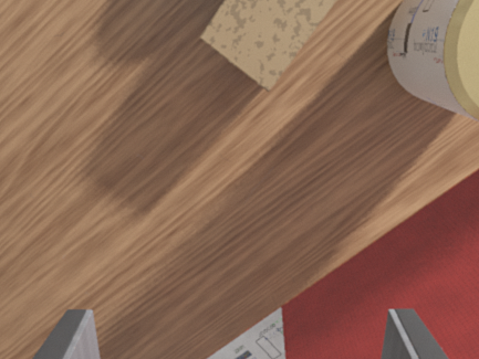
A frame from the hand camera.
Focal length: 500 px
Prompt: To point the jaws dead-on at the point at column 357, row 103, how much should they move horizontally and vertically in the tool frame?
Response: right by 7.6 centimetres and up by 2.4 centimetres

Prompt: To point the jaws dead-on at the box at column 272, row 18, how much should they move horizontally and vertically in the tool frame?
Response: right by 1.7 centimetres and up by 7.6 centimetres

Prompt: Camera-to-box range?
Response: 26.1 centimetres

